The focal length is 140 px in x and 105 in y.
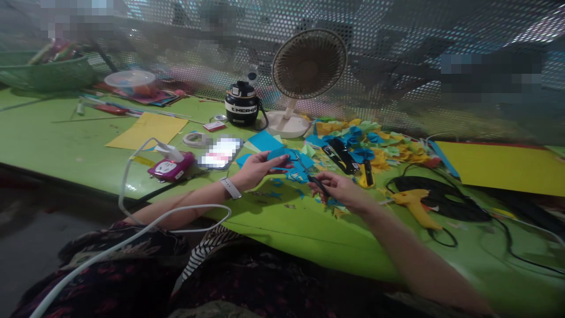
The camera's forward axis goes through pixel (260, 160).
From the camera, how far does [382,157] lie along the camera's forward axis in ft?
1.494

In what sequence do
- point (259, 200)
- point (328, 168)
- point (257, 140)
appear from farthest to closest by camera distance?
point (257, 140), point (328, 168), point (259, 200)

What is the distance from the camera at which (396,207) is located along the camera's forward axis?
1.140 feet

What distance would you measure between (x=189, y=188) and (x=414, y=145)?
2.407 ft

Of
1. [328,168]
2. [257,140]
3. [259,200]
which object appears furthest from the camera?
[257,140]

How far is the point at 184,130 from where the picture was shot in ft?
1.544

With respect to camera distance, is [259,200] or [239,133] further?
[239,133]

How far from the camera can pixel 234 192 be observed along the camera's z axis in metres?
0.257

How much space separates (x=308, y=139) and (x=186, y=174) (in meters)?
0.426

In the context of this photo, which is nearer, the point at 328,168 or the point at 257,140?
the point at 328,168

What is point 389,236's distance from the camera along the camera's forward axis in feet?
0.726

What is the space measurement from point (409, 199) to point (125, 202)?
653 millimetres

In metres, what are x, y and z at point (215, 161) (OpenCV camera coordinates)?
(-0.133, 0.005, 0.403)

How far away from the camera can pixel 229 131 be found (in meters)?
0.504

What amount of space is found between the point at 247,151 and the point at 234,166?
0.086 meters

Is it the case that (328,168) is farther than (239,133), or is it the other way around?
(239,133)

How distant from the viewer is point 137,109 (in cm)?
51.4

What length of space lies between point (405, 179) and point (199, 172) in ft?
1.990

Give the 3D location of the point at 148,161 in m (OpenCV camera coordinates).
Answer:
(-0.178, 0.002, 0.217)

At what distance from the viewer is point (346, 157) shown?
41.2cm

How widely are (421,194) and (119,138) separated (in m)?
0.865

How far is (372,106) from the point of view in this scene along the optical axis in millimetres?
750

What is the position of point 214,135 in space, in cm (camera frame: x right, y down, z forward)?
(-16.5, -11.6, 48.9)
